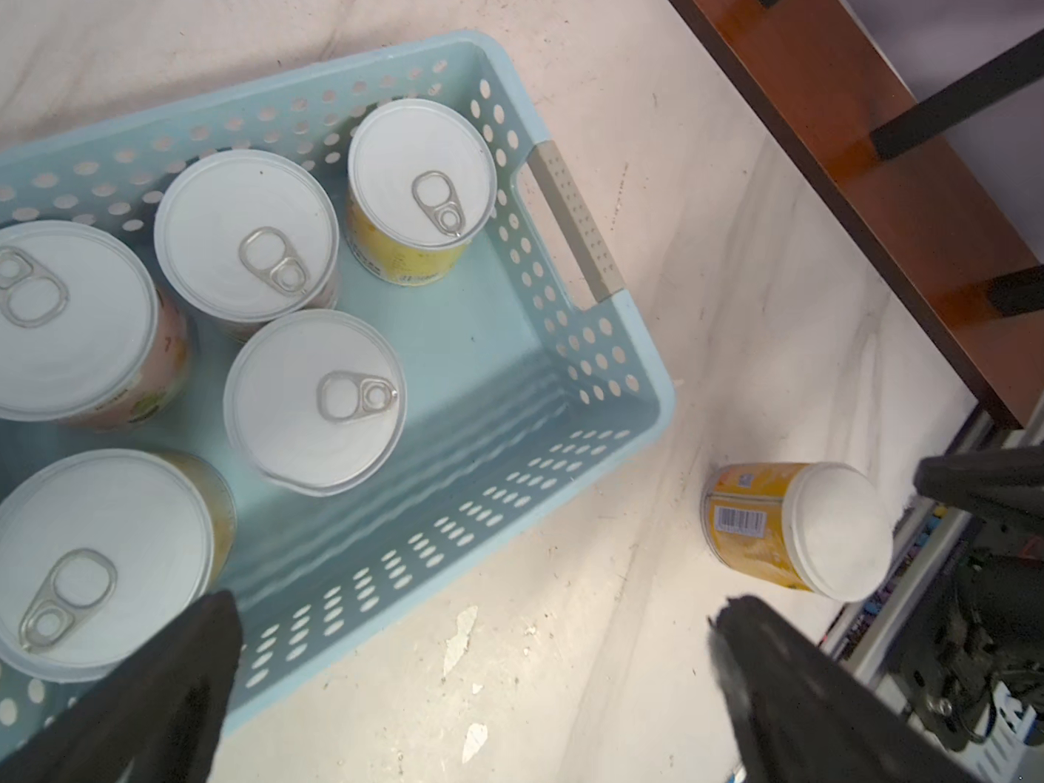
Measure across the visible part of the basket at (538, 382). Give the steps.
Physical span ≈ 21.1 cm
Opposite edges: (135, 115), (296, 687)
Span in pixels = √((296 - 135)² + (687 - 115)²) = 594 px
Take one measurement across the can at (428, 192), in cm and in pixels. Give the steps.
Physical span ≈ 7.4 cm
Opposite edges: (349, 191), (496, 194)
Span in pixels = √((496 - 349)² + (194 - 191)²) = 147 px
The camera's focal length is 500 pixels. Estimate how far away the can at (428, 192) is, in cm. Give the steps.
Depth = focal length · physical span / span in pixels = 500 · 7.4 / 147 = 25.2 cm
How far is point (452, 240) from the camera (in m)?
0.251
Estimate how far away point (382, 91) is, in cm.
25.1
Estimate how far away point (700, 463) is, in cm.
33.5
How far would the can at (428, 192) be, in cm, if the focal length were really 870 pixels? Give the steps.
Depth = focal length · physical span / span in pixels = 870 · 7.4 / 147 = 43.8 cm
